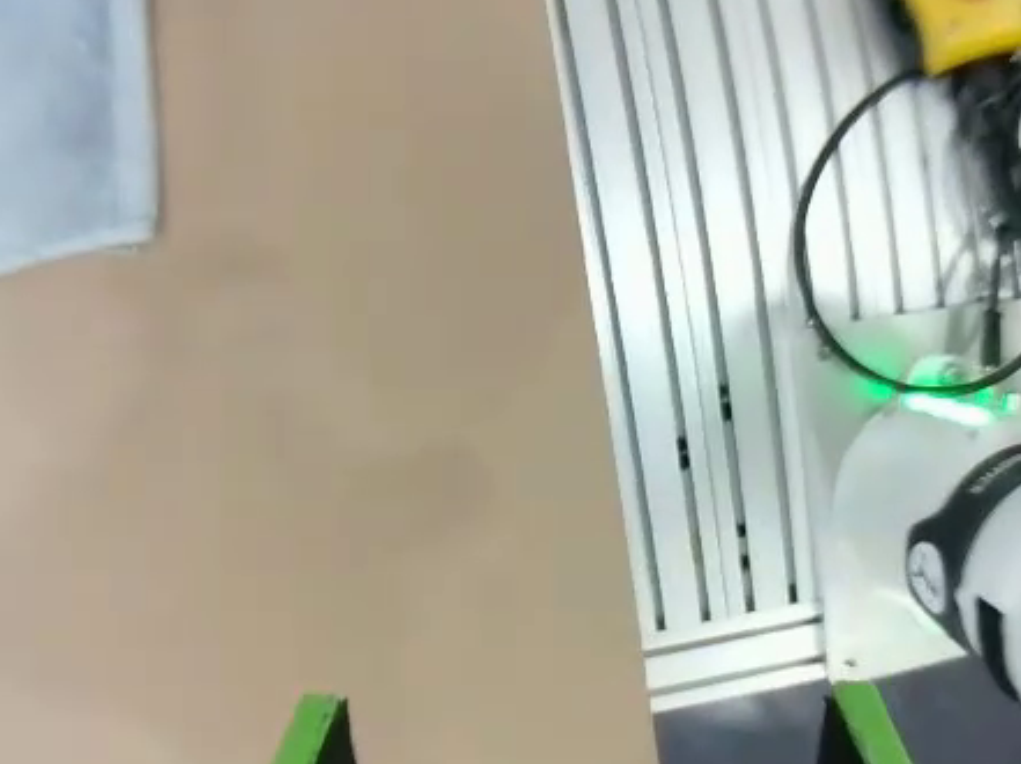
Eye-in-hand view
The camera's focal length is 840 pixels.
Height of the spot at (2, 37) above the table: 0 cm
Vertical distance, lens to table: 35 cm
